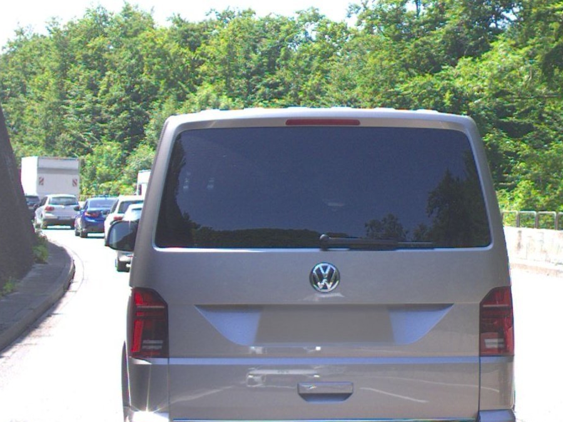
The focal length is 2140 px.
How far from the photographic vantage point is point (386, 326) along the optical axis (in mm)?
9374

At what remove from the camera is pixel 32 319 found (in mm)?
25581

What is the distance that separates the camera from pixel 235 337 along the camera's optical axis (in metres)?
9.34

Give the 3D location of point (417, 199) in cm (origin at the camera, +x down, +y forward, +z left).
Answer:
(-5, 948, -60)

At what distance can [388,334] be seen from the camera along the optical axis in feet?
30.7

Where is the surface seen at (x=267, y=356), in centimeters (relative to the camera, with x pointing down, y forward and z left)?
(63, 936, 6)

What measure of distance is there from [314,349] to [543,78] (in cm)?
5886

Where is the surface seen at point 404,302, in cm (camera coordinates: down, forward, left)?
(40, 936, -54)

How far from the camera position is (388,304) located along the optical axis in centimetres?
938

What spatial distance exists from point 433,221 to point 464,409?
84 centimetres

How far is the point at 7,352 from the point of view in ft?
69.2

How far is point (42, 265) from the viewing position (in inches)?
1478

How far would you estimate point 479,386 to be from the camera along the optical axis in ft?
30.7

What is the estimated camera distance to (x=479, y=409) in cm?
939
